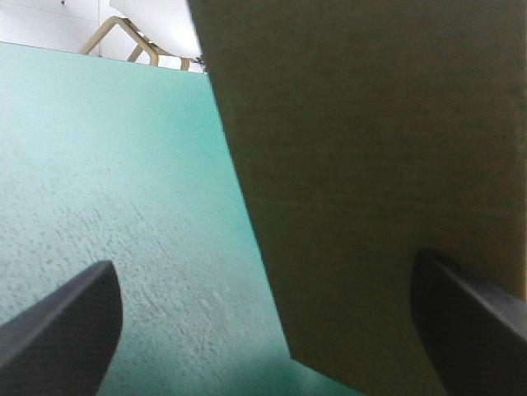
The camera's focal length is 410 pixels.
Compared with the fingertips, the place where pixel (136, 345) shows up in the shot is lower.
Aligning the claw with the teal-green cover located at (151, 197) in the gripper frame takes 4.8 inches to the left and 4.4 inches down.
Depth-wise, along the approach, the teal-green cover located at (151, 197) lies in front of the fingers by 12.6 inches.
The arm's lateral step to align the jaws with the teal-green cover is 4.8 inches to the left.
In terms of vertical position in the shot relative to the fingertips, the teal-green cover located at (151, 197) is further up.
